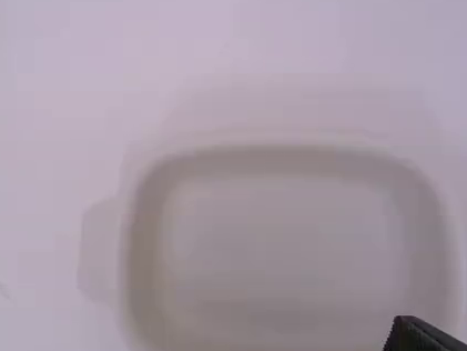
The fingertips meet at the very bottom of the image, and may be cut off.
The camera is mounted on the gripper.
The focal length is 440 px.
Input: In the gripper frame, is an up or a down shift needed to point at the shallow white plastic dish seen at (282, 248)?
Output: down
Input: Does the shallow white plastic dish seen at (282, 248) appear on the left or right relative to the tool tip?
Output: right
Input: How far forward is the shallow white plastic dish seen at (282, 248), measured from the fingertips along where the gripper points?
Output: 16.9 cm
